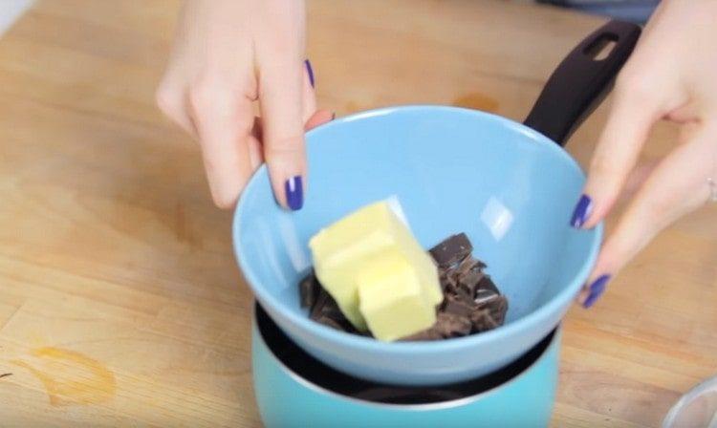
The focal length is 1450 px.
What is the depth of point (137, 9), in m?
1.12
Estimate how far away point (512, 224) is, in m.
0.82
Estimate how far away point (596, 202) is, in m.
0.74
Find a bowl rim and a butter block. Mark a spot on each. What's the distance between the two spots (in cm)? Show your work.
Bowl rim: at (418, 345), depth ≈ 66.8 cm
Butter block: at (366, 251), depth ≈ 71.6 cm
Gap across the image ≈ 4.8 cm
Depth gap = 71.6 − 66.8 = 4.8 cm
Distance = √(gap across the image² + depth gap²) = √(4.8² + 4.8²) = 6.8 cm
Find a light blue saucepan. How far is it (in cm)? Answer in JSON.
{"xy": [440, 205], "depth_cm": 83.9}
